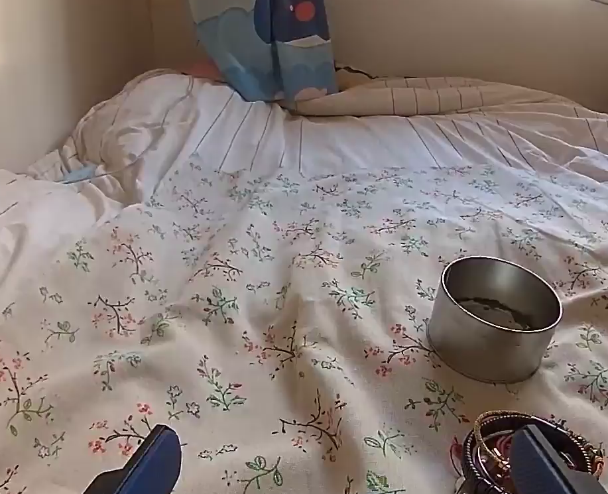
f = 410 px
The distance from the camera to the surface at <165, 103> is 30in.
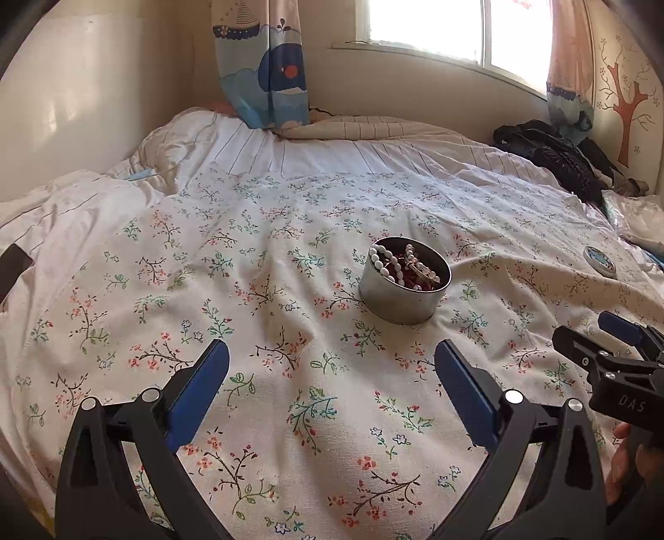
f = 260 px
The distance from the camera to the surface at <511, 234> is 15in.
